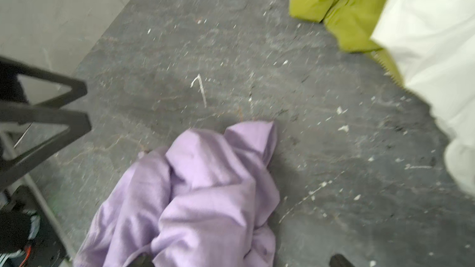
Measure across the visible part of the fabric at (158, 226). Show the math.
True size: about 19.1 cm
Endpoints: (91, 226), (268, 226)
Apparent size = 268 - 91 = 177 px
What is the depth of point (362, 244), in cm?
22.2
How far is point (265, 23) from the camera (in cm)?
37.1
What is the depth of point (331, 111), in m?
0.281
